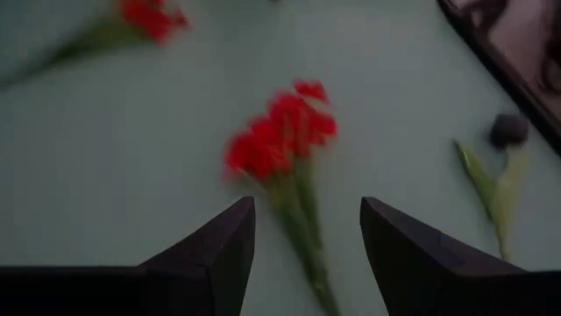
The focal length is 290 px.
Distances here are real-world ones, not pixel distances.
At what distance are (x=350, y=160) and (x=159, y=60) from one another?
0.27 metres

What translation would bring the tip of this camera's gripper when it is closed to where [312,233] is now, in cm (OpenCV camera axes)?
(1.6, 4.6, 13.8)

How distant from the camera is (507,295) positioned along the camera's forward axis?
0.149 ft

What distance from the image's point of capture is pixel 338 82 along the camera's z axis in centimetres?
36.7

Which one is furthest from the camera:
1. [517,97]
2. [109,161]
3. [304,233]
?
[517,97]

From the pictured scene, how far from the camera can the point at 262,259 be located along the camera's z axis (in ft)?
0.80

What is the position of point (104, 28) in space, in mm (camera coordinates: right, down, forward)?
(-239, -176, 379)

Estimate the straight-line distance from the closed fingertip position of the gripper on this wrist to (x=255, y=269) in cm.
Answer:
15.2

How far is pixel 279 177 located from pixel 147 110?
0.573 feet

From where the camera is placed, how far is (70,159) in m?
0.28

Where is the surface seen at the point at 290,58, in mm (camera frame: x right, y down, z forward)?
(11, -136, 384)

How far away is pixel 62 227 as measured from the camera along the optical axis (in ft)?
0.80

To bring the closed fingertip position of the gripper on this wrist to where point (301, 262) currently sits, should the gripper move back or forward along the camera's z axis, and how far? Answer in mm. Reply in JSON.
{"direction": "forward", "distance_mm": 134}

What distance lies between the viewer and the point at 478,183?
0.968ft

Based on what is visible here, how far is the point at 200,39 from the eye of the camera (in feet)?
1.28

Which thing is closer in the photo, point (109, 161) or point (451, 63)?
point (109, 161)

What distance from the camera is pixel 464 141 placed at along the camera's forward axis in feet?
1.09

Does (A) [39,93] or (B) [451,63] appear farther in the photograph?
(B) [451,63]

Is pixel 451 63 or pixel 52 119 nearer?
pixel 52 119

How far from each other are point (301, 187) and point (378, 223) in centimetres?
17.3

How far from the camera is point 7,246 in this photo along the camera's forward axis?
233 mm

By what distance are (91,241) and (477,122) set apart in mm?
435

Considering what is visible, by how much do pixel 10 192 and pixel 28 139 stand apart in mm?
60

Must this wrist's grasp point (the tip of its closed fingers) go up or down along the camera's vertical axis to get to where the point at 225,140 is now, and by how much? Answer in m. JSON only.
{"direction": "up", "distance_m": 0.038}

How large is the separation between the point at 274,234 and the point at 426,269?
7.80 inches

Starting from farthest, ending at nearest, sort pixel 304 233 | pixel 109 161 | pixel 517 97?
pixel 517 97 → pixel 109 161 → pixel 304 233

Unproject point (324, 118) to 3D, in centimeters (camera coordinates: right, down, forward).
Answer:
(4.4, -4.2, 29.6)
